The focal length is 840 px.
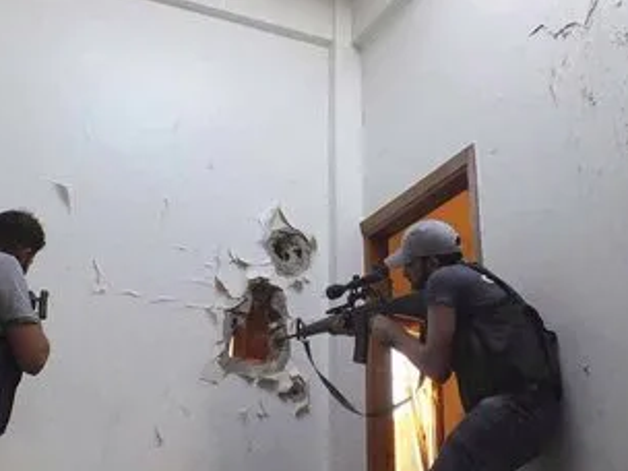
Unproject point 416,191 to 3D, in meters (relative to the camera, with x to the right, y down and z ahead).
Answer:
(0.42, -0.18, 3.46)

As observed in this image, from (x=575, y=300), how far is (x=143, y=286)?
180 cm

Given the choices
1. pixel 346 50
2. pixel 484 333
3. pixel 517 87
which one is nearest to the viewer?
pixel 484 333

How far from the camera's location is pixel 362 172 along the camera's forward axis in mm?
4051

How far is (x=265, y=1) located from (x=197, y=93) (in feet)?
2.18

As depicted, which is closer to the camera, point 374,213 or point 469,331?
point 469,331

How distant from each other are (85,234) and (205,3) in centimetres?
132

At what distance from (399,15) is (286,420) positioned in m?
1.94

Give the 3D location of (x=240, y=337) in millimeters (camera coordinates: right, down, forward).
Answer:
(-316, 441, 3646)

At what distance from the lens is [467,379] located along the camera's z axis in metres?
2.40

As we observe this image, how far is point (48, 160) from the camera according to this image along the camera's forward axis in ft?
11.5

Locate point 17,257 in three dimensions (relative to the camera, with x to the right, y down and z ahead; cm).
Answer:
(-86, 6, 245)

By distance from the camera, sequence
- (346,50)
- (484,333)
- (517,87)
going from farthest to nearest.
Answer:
(346,50)
(517,87)
(484,333)

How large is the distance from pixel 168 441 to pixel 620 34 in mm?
2234

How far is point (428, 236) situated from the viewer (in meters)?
2.61

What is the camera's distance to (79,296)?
338cm

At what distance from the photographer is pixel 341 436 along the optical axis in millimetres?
3585

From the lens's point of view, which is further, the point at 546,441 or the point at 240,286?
the point at 240,286

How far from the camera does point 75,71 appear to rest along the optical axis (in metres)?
3.69

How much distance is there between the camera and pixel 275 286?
3757 millimetres

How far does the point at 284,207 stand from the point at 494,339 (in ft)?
5.73

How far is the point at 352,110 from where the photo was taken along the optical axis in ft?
13.7
